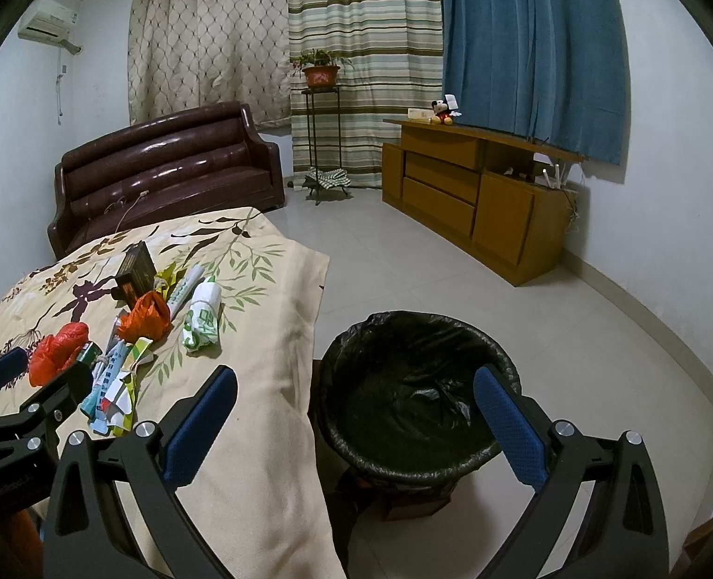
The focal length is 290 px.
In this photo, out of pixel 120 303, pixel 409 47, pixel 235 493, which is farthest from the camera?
pixel 409 47

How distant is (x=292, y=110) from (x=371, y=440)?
277.2 cm

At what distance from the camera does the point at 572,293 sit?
1221 mm

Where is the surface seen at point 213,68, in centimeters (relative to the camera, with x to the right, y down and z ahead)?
(-128.8, -199.1, 177.9)

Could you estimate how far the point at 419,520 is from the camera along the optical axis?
1.640 feet

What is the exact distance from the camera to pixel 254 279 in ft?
0.989

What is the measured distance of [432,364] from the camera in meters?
0.413

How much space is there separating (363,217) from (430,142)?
28.95 inches

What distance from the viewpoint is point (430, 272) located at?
1.411 metres

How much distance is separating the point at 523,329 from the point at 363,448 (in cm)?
101.9

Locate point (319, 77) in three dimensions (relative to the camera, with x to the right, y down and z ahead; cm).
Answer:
(-28.1, -159.6, 172.7)

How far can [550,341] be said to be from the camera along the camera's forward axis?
974 millimetres

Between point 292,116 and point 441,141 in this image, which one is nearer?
point 441,141

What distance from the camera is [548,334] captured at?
100.5cm

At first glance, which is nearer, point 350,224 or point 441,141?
point 441,141

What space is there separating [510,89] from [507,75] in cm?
10.3

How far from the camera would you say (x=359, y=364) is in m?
0.397

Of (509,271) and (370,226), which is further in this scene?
(370,226)

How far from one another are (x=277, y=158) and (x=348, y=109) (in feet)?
2.561

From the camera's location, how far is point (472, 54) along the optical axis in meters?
1.405

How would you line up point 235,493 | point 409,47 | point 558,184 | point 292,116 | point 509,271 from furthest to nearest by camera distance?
1. point 292,116
2. point 409,47
3. point 509,271
4. point 558,184
5. point 235,493

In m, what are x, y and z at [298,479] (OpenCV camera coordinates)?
(-0.040, 0.130, 0.162)

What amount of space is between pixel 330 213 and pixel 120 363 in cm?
201.1
